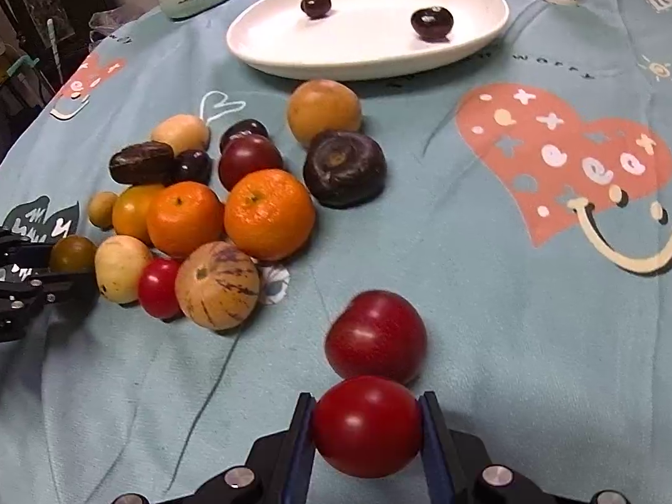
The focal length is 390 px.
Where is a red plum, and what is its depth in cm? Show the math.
Position in the image: (375, 336)
Opposite edges: (328, 330), (427, 341)
Span in the image = sqrt((427 - 328)**2 + (341 - 330)**2) = 100 px
Physical span ~ 3.9 cm
Depth = focal length * physical span / span in the image = 390 * 3.9 / 100 = 15.2 cm
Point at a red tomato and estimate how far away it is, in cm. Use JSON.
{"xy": [367, 427], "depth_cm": 10.4}
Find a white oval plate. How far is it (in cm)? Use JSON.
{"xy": [275, 32], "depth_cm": 30.1}
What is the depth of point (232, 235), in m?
0.177
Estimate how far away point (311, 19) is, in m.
0.311
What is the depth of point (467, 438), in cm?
9.5
